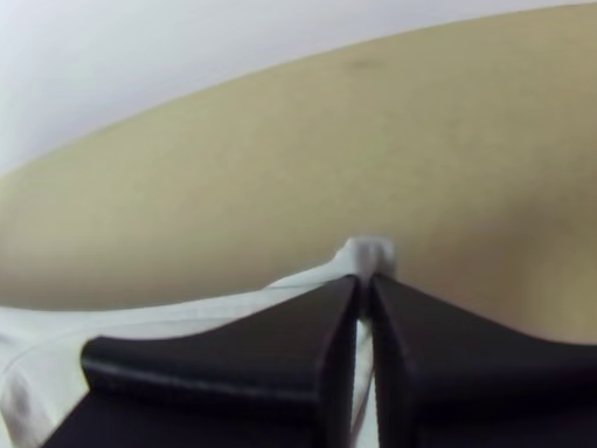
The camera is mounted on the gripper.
The surface at (263, 57) is how far from the surface at (425, 324)? In mm, please. Leave out the unit. 377
what depth is the surface at (263, 57) at
In mm, please. Leave out the unit. 386
How far is the surface at (425, 324) from where the picture was taken? In mm, please. Leave out the unit. 63
